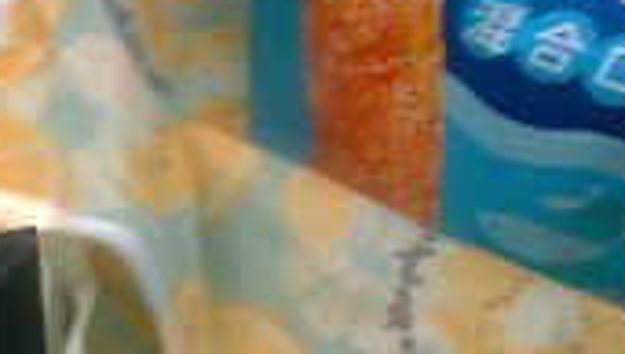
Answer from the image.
Looking at point (38, 78) and point (360, 63), what sits nearer the lens is point (38, 78).
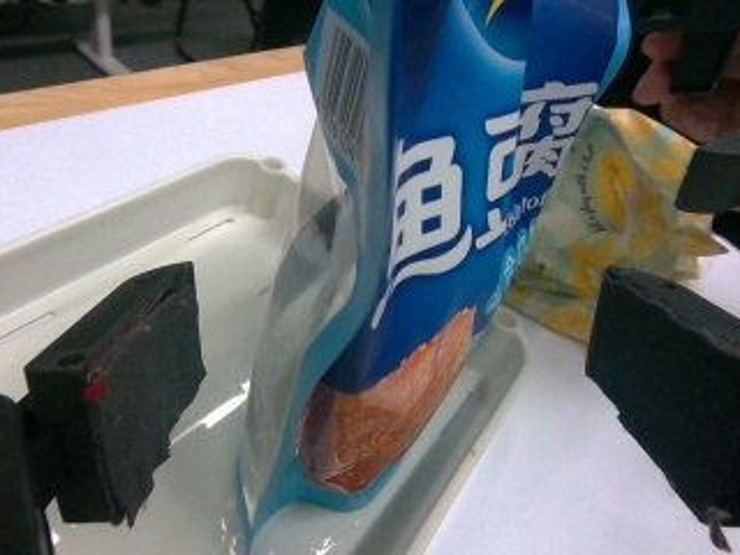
Looking at point (68, 486) and point (345, 396), what sits nearer the lens is point (68, 486).
